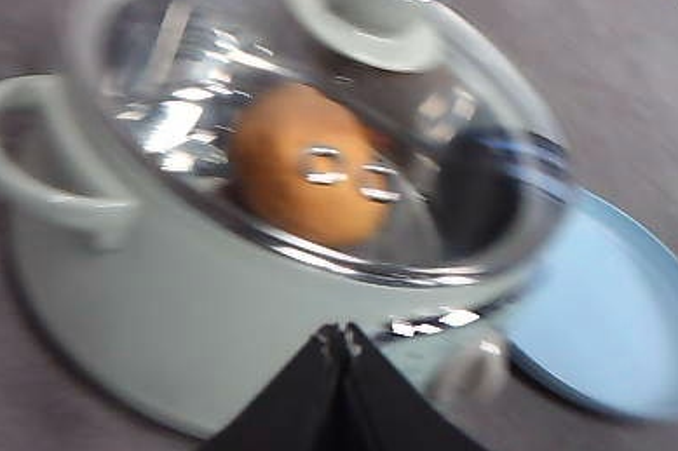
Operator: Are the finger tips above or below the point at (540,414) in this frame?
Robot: above
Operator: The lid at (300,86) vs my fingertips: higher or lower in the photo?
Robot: higher
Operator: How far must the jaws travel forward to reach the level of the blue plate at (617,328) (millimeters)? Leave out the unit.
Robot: 342
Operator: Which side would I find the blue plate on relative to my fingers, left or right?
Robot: right
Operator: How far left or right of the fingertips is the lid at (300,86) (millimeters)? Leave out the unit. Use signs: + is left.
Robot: 20
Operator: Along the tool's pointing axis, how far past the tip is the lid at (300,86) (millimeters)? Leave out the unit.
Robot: 290
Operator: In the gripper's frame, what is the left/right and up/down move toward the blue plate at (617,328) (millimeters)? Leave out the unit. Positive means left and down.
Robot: -183, 195
